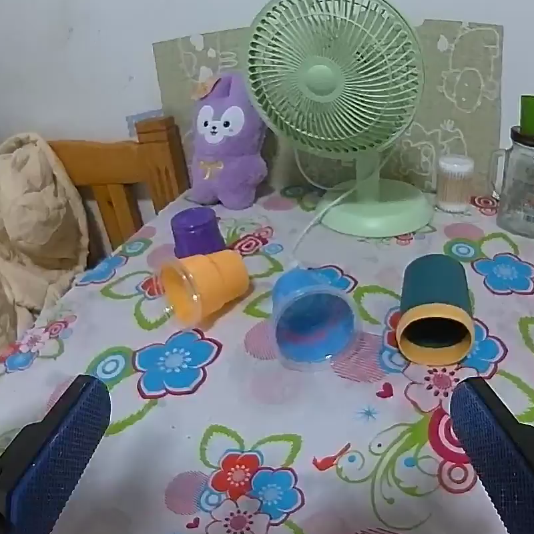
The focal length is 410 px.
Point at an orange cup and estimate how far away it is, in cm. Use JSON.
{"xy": [199, 286], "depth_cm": 38.7}
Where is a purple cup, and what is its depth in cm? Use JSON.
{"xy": [195, 229], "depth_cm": 46.0}
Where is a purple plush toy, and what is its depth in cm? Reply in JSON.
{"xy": [228, 168], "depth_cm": 63.4}
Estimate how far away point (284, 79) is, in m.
0.437
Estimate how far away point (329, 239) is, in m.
0.548
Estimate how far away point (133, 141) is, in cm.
74.5
